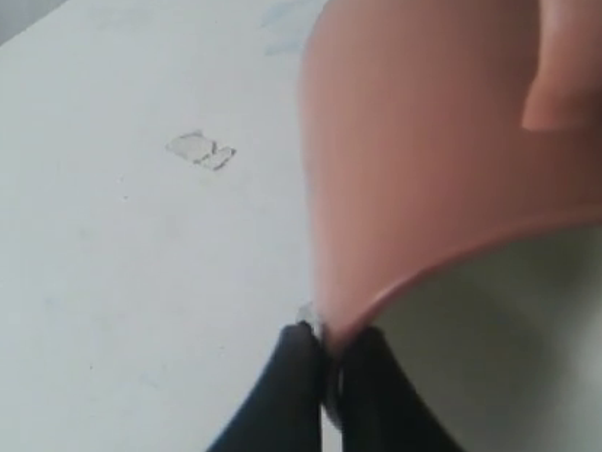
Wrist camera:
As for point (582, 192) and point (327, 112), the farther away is point (327, 112).
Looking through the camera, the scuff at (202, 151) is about 49.9 centimetres away.
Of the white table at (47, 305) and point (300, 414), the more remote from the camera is the white table at (47, 305).
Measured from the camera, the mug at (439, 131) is 10.3 centimetres away.
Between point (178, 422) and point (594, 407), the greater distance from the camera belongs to point (178, 422).
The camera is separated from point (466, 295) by 15.1 centimetres.
